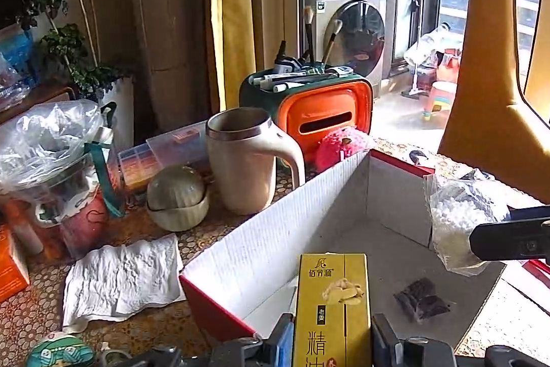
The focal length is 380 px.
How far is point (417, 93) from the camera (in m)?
2.421
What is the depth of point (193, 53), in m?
1.463
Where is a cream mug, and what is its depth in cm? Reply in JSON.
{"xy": [245, 142], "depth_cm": 44.5}
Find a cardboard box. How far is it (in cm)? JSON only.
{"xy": [365, 207], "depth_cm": 50.0}
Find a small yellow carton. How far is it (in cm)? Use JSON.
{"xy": [332, 366], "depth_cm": 12.3}
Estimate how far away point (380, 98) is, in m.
2.329
